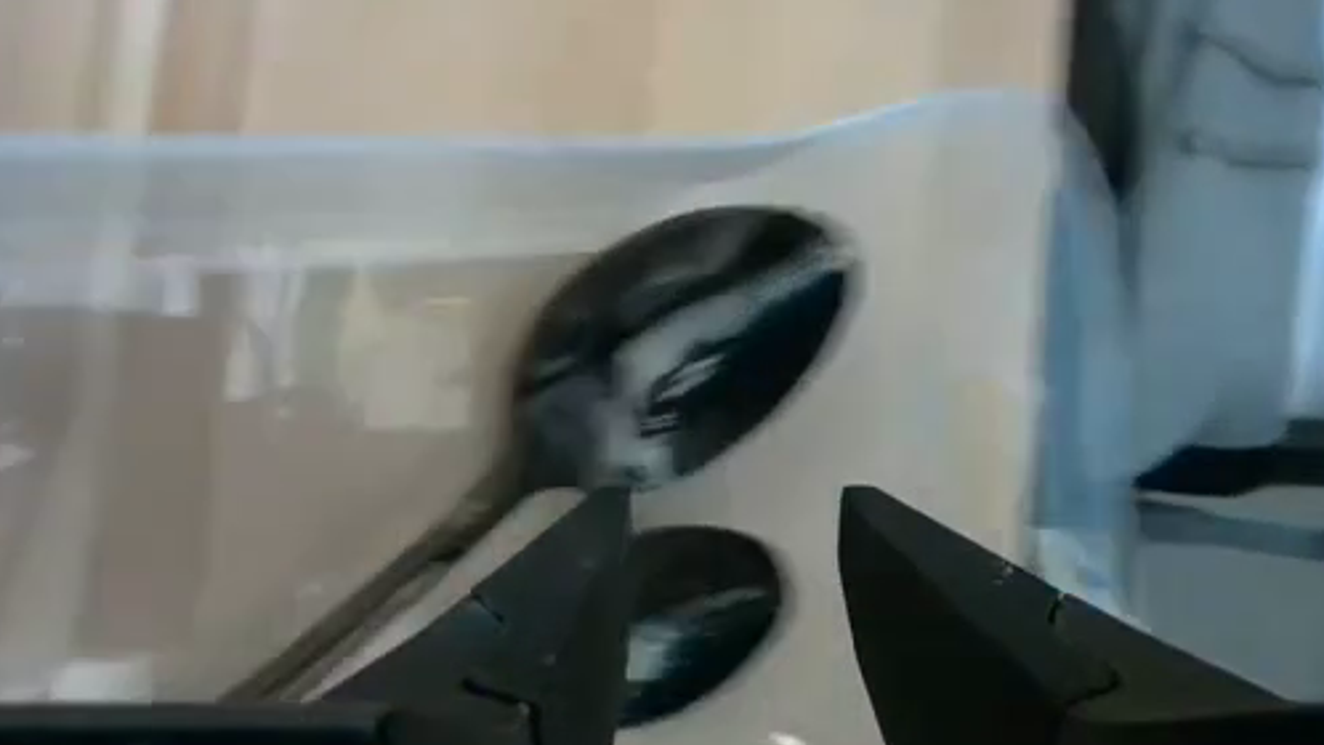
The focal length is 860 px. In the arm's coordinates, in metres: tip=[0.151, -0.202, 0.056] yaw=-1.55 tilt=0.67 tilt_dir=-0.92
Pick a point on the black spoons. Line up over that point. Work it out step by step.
Black spoons: at (676, 384)
Where the gripper would land: (542, 485)
Gap right in the image: about 0.017 m
Gap up in the image: about 0.019 m
Image right, in the arm's axes = (cos(yaw), sin(yaw)) = (cos(-1.55), sin(-1.55)) = (0.021, -1.000)
Image up, in the arm's axes = (-sin(yaw), cos(yaw)) = (1.000, 0.021)
Move = gap right * image right + gap up * image up = 0.017 * (0.021, -1.000) + 0.019 * (1.000, 0.021) = (0.019, -0.017) m
Target = tip + move = (0.151, -0.202) + (0.019, -0.017) = (0.170, -0.219) m
Length of the move = sqrt(0.019^2 + (-0.017)^2) = 0.025 m
Already lined up (within 0.02 m)? 0.025 >= 0.02, so no
